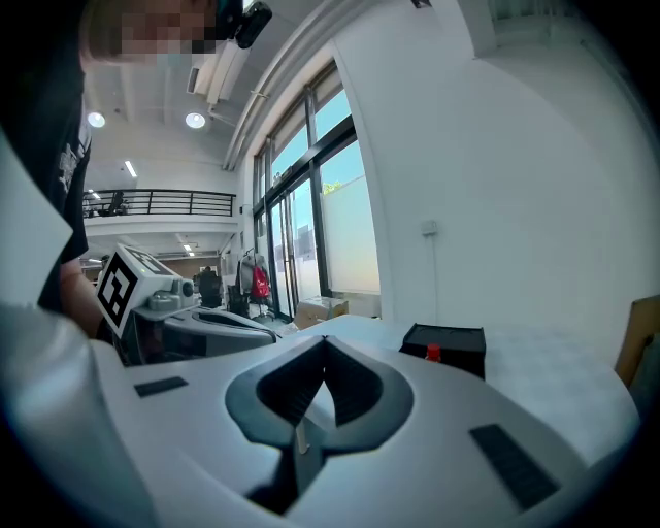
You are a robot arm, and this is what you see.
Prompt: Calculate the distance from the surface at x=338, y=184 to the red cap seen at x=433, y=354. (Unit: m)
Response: 1.90

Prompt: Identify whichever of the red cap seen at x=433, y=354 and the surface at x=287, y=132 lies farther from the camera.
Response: surface at x=287, y=132

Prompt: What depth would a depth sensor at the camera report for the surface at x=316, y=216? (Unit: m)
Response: 2.02

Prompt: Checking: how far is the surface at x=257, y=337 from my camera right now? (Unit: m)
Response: 0.13

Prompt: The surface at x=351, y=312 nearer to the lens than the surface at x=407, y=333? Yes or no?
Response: No.

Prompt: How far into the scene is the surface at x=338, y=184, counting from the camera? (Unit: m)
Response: 1.78

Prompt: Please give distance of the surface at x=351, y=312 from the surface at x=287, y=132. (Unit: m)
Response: 3.84

